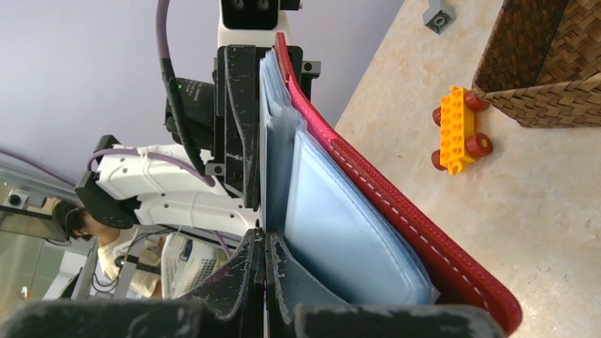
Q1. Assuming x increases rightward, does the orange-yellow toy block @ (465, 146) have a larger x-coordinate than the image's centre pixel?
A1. Yes

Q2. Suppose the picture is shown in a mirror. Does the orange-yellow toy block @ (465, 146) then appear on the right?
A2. No

